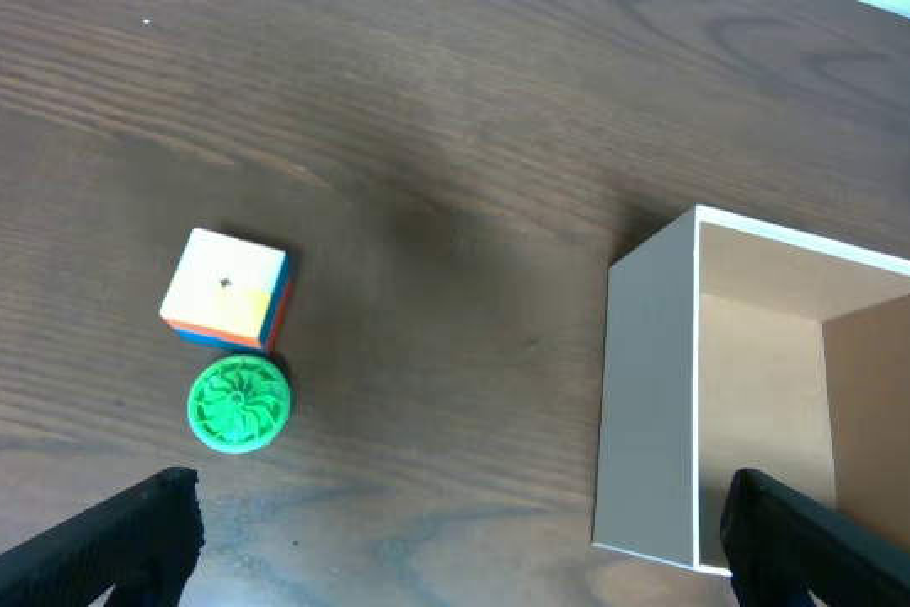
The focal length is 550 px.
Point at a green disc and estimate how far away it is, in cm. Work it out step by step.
Position in the image: (238, 397)
Edge pixels: (202, 440), (275, 367)
Size in the image = √((275 − 202)² + (440 − 367)²) = 103 px
Real size ≈ 5.1 cm
Depth = focal length × real size / size in the image = 550 × 5.1 / 103 = 27.2 cm
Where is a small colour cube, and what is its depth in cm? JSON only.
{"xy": [223, 304], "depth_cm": 27.7}
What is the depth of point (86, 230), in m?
0.32
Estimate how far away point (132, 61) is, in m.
0.36
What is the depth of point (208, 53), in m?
0.37
